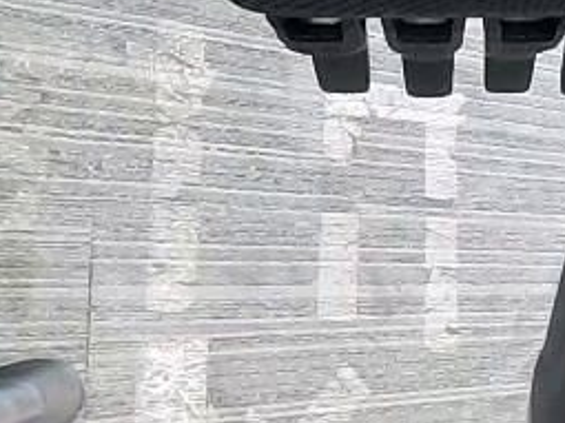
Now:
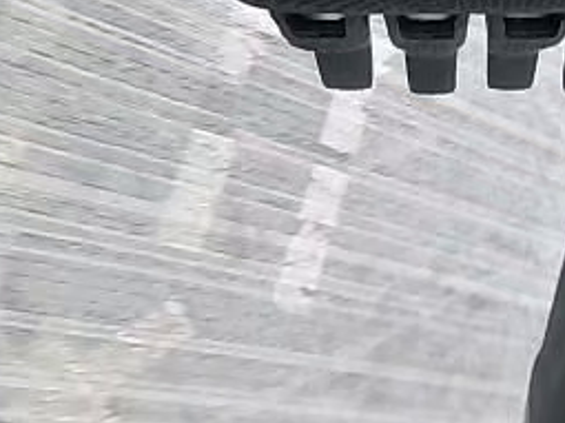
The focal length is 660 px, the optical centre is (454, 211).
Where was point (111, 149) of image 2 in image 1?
[263, 248]
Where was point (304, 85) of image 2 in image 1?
[399, 151]
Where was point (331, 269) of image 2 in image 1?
[465, 305]
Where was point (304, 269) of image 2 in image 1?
[443, 311]
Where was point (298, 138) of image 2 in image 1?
[406, 198]
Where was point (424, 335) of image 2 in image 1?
hidden
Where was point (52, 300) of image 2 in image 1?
[250, 390]
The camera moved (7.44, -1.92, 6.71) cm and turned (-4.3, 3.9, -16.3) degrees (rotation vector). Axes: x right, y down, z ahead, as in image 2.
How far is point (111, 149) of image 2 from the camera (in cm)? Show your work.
Match in image 1: (263, 248)
Lens distortion: small
Corrected for the turn = (263, 248) rotated by (4.3, -3.9, 16.3) degrees = (218, 136)
Shift in x = 218 - 111 = 107 px
Pixels from centre = 218 - 454 = -236 px
Depth = (focal length * move right - pixels from centre * move ahead) / shift = (660 * 7.44 - (-236) * 6.71) / 107 = (4910.4 - (-1583.56)) / 107 = 6493.96 / 107 = 60.7 cm
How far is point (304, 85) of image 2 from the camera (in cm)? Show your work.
Match in image 1: (399, 151)
Lens distortion: small
Corrected for the turn = (399, 151) rotated by (4.3, -3.9, 16.3) degrees = (380, 81)
Shift in x = 380 - 304 = 76 px
Pixels from centre = 380 - 454 = -74 px
Depth = (focal length * move right - pixels from centre * move ahead) / shift = (660 * 7.44 - (-74) * 6.71) / 76 = (4910.4 - (-496.54)) / 76 = 5406.94 / 76 = 71.1 cm
